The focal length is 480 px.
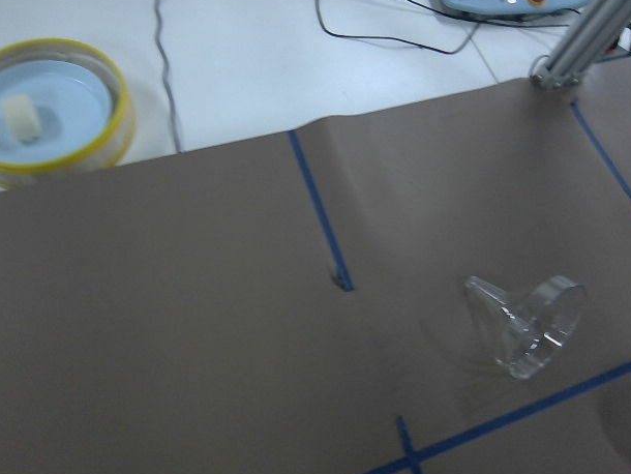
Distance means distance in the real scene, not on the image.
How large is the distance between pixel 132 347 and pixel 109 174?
20.5 cm

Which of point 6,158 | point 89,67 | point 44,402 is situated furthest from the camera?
point 89,67

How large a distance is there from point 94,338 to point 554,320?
0.490 m

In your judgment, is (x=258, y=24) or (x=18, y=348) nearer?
(x=18, y=348)

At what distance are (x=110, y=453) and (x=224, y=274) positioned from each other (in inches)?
7.76

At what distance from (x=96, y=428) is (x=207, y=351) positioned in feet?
0.389

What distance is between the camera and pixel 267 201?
0.559 m

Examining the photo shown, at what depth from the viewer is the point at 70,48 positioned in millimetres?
680

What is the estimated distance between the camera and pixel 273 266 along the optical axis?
0.527 metres

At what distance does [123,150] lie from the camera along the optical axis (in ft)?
2.150

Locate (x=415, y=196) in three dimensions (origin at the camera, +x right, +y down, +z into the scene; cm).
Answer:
(12.2, -5.0, 58.5)

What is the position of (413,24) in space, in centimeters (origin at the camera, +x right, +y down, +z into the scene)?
(17.7, -38.5, 86.9)

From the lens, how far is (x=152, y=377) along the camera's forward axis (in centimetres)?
46.5

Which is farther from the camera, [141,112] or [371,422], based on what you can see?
[141,112]

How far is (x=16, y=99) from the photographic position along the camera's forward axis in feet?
2.067

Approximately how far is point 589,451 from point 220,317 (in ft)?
1.301

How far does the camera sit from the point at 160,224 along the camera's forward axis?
532mm

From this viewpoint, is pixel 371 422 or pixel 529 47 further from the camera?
pixel 529 47

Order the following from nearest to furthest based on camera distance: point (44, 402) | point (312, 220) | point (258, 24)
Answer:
point (44, 402), point (312, 220), point (258, 24)

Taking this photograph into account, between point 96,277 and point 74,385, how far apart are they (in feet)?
0.354

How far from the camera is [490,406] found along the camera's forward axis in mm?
491

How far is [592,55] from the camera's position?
63.7 centimetres

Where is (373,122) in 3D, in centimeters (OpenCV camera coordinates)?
(7.6, -14.9, 62.4)
